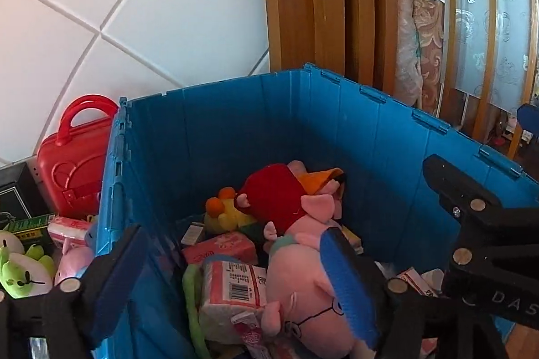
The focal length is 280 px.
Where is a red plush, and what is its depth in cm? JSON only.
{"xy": [273, 197], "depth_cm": 42.7}
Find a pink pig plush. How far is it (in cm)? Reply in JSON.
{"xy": [305, 298], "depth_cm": 21.1}
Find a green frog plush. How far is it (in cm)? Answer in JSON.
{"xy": [7, 257], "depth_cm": 37.6}
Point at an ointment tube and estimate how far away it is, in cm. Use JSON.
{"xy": [255, 348], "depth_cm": 22.2}
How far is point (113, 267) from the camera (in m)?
0.09
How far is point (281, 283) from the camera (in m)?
0.23
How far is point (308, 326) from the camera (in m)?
0.21
